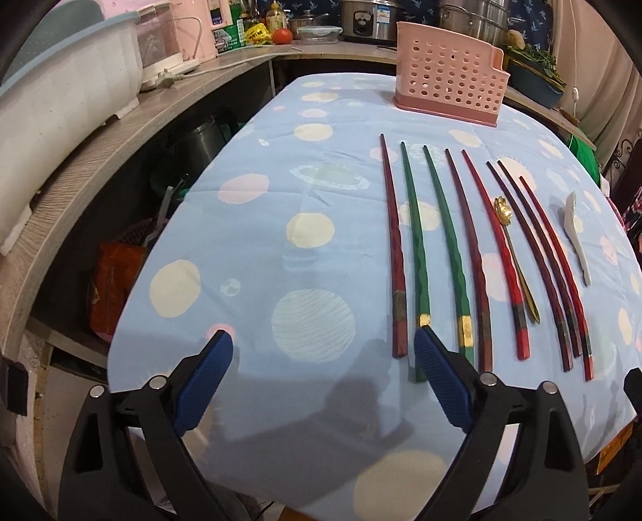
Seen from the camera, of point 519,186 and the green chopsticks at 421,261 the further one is point 519,186.
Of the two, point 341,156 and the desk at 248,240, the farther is point 341,156.
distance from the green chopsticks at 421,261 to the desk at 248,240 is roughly 0.124 m
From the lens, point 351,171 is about 0.218 m away.
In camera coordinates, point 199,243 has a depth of 0.178 m.
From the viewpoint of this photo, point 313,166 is 0.224 m away.
